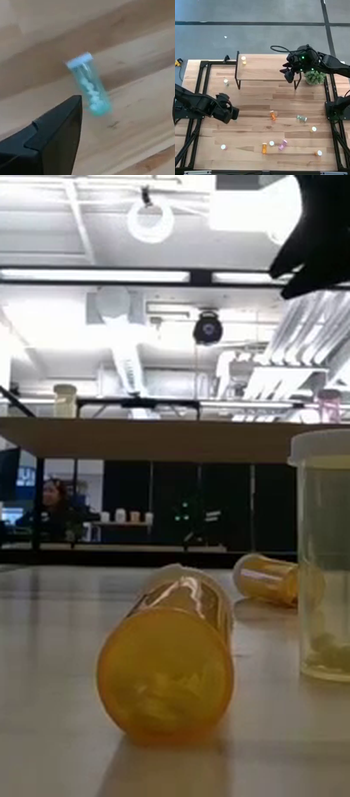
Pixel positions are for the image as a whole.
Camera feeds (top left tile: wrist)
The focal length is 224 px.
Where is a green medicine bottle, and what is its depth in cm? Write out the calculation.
Pixel: (88, 83)
Edges: (77, 56), (105, 113)
Span in the image = √((105 − 77)² + (113 − 56)²) = 64 px
Physical span ≈ 7.2 cm
Distance from the camera = focal length × physical span ÷ span in the image = 224 × 7.2 ÷ 64 = 25.2 cm
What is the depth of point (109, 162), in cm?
26.1
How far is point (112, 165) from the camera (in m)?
0.262
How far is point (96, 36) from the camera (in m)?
0.260
